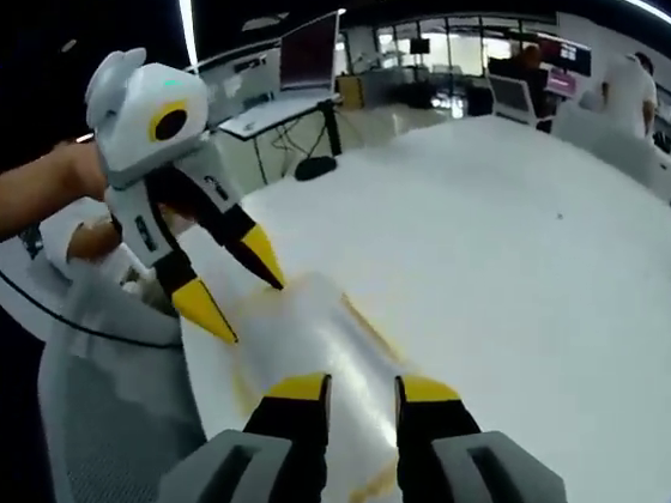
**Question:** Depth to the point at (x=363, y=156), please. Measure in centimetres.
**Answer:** 58.3

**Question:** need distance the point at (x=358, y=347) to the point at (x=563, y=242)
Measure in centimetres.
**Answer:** 33.3

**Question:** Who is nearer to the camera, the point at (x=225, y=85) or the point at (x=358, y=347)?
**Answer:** point at (x=358, y=347)

